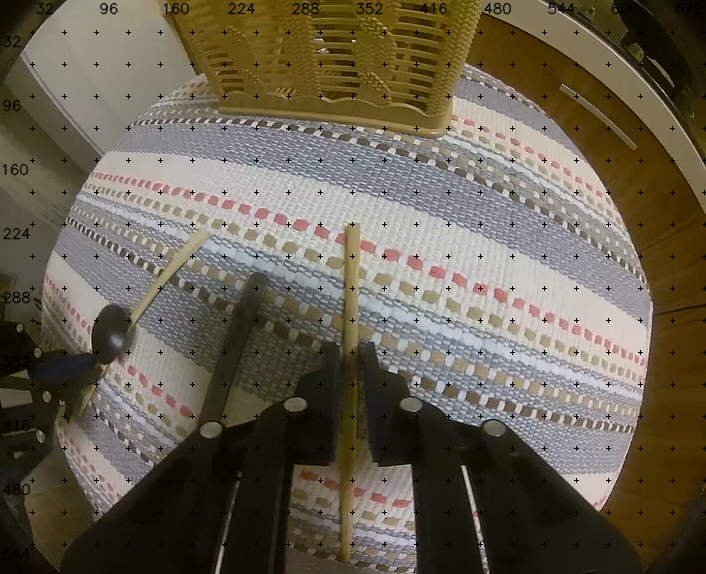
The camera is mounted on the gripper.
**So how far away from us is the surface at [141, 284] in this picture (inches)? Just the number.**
5.5

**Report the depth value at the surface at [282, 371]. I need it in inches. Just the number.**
5.0

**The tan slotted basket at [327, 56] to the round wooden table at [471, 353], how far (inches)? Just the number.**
7.0

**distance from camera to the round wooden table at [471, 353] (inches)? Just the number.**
5.0

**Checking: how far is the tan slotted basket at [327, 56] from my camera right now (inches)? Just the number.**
4.3

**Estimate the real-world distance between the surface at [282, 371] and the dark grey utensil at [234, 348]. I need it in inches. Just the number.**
1.1

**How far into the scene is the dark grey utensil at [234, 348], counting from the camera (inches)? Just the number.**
5.1

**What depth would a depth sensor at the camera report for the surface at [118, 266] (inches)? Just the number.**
5.7

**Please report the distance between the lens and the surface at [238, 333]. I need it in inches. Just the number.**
5.2

